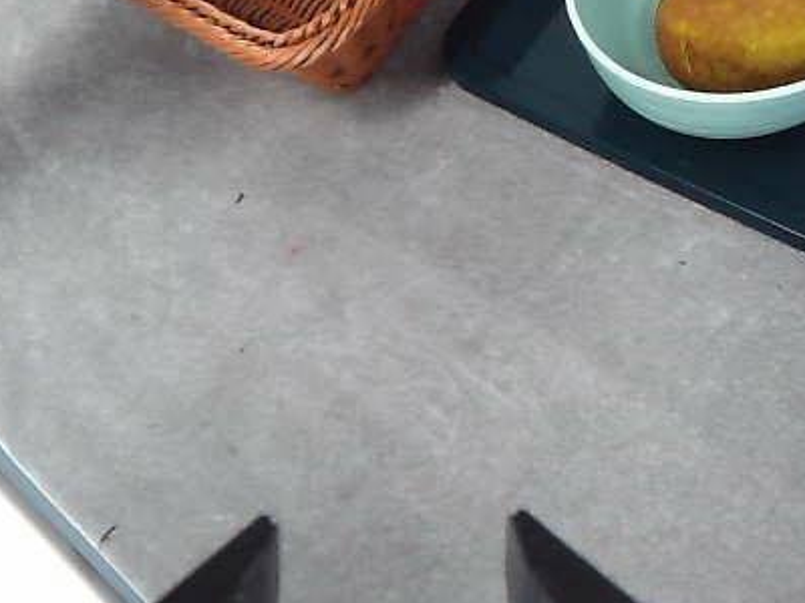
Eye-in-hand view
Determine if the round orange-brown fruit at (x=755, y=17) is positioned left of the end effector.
no

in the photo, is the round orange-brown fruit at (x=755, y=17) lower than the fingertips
No.

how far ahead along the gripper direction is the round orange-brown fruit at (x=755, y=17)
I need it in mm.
Something like 235 millimetres.

